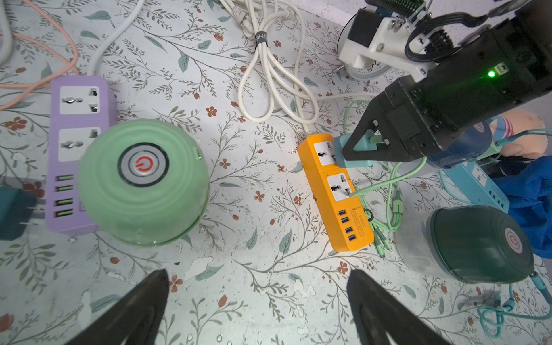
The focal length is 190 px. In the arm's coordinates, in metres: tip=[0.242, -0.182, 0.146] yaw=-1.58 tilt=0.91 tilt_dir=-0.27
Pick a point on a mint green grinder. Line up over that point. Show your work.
Mint green grinder: at (143, 181)
Going straight down, the gripper lands at: (224, 267)
Gap right in the picture ≈ -0.068 m
Gap up in the picture ≈ 0.050 m
Picture right, in the arm's axes = (cos(yaw), sin(yaw)) = (cos(-1.58), sin(-1.58)) = (-0.009, -1.000)
Picture up, in the arm's axes = (-sin(yaw), cos(yaw)) = (1.000, -0.009)
Move = gap right · picture right + gap up · picture up = -0.068 · (-0.009, -1.000) + 0.050 · (1.000, -0.009) = (0.051, 0.068) m
Target = tip + move = (0.242, -0.182) + (0.051, 0.068) = (0.293, -0.114) m
Distance to move = √(0.051² + 0.068²) = 0.085 m
Lined up before the move (within 0.02 m)? 0.085 ≥ 0.02, so no
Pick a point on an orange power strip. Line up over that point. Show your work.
Orange power strip: at (336, 191)
Going straight down, the gripper lands at: (224, 267)
Gap right in the picture ≈ 0.142 m
Gap up in the picture ≈ 0.088 m
Picture right, in the arm's axes = (cos(yaw), sin(yaw)) = (cos(-1.58), sin(-1.58)) = (-0.009, -1.000)
Picture up, in the arm's axes = (-sin(yaw), cos(yaw)) = (1.000, -0.009)
Move = gap right · picture right + gap up · picture up = 0.142 · (-0.009, -1.000) + 0.088 · (1.000, -0.009) = (0.087, -0.143) m
Target = tip + move = (0.242, -0.182) + (0.087, -0.143) = (0.329, -0.325) m
Distance to move = √(0.087² + (-0.143)²) = 0.167 m
Lined up before the move (within 0.02 m)? 0.167 ≥ 0.02, so no
